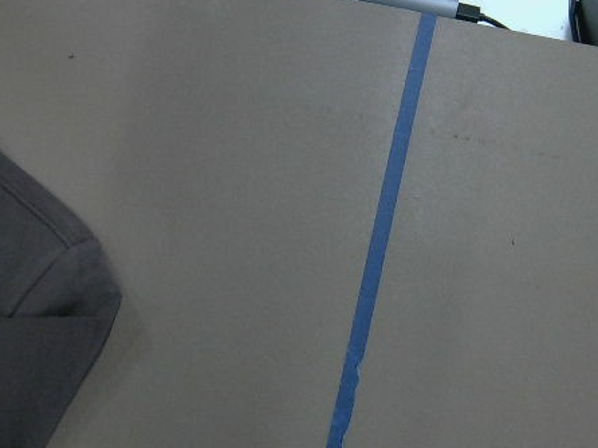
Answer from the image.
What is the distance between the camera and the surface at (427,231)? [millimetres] around 371 mm
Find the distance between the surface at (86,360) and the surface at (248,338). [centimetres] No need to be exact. around 9 cm
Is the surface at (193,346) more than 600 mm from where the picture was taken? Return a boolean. false
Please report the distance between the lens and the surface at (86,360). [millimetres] around 344 mm
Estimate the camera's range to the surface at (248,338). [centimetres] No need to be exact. around 35 cm
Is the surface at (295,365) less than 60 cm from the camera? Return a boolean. true
